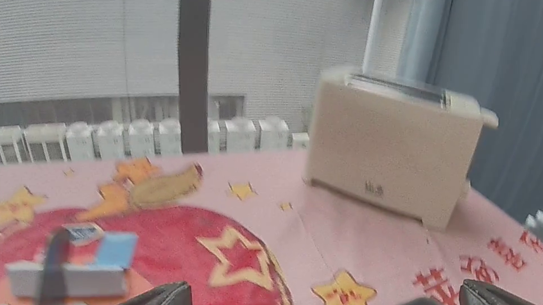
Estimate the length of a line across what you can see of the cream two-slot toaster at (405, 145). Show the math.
Actual span ≈ 20.9 cm
Edge pixels: (314, 111), (468, 169)
Span in pixels = √((468 − 314)² + (169 − 111)²) = 165 px
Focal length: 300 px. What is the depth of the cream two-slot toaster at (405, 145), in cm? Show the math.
Depth = focal length × actual span / span in pixels = 300 × 20.9 / 165 = 38.0 cm
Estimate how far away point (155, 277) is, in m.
0.220
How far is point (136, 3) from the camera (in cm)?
69.6
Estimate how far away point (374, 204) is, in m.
0.368
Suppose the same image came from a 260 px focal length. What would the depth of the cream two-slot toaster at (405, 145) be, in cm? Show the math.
Depth = focal length × actual span / span in pixels = 260 × 20.9 / 165 = 32.9 cm
